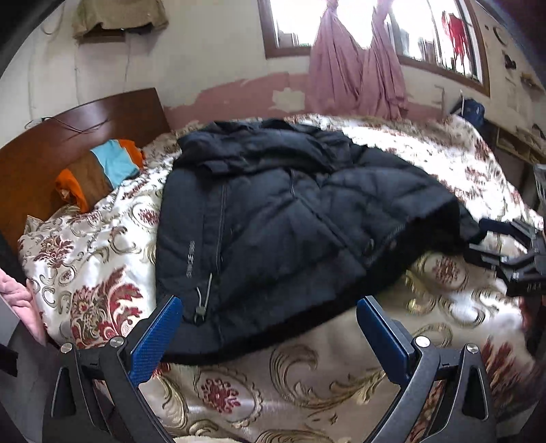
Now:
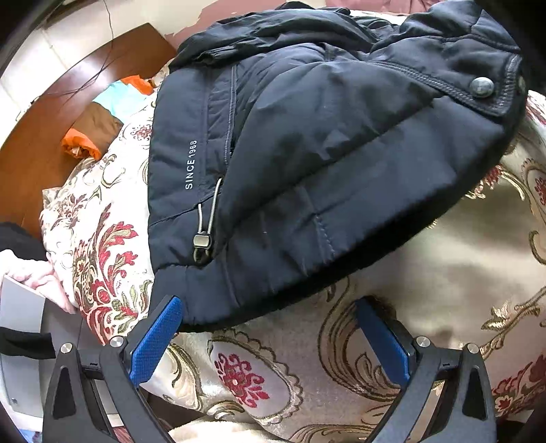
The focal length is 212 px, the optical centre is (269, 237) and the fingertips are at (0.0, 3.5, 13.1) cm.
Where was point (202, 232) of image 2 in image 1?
[201, 306]
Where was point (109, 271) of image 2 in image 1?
[118, 317]
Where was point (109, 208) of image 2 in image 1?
[121, 271]
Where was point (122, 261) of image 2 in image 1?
[129, 312]
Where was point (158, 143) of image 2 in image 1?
[165, 235]
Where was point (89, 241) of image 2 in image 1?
[93, 289]
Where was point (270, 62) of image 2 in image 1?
[251, 193]
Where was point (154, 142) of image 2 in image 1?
[162, 233]
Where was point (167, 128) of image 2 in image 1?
[172, 224]
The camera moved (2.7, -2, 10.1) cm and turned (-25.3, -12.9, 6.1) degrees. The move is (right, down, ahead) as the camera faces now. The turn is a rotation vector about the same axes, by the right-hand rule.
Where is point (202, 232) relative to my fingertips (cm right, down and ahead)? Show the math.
Match in image 1: (201, 306)
Lens distortion: small
With the camera's turn undone = (201, 306) rotated by (25.3, 12.9, -6.1) degrees = (256, 213)
Shift in x = 256 - 202 = 54 px
Pixels from centre = 256 - 269 = -13 px
Depth = (focal length · move right - pixels from centre · move ahead) / shift = (212 · 2.7 - (-13) · 10.1) / 54 = (572.4 - (-131.3)) / 54 = 703.7 / 54 = 13.0 cm
Right of the camera = (x - centre x) · depth / focal length = (202 - 269) · 13.0 / 212 = -4.1 cm
Down from the camera = (y - centre y) · depth / focal length = (232 - 237) · 13.0 / 212 = -0.3 cm
Offset = (right, down, depth) - fingertips = (-4.1, -0.3, 13.0) - (0.0, 3.5, 13.1) = (-4.1, -3.8, -0.1) cm
If I closed now, would that point be between the fingertips? no
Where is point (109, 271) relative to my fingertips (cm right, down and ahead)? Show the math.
Match in image 1: (118, 317)
Lens distortion: significant, but it mostly cancels in the depth
With the camera's turn undone = (118, 317) rotated by (25.3, 12.9, -6.1) degrees = (191, 227)
Shift in x = 191 - 109 = 82 px
Pixels from centre = 191 - 269 = -78 px
Depth = (focal length · move right - pixels from centre · move ahead) / shift = (212 · 2.7 - (-78) · 10.1) / 82 = (572.4 - (-787.8)) / 82 = 1360.2 / 82 = 16.6 cm
Right of the camera ≈ -16.1 cm
Down from the camera ≈ 3.4 cm
Offset = (right, down, depth) - fingertips = (-16.1, 3.4, 16.6) - (0.0, 3.5, 13.1) = (-16.1, -0.1, 3.5) cm
If I closed now, would that point be between the fingertips? no
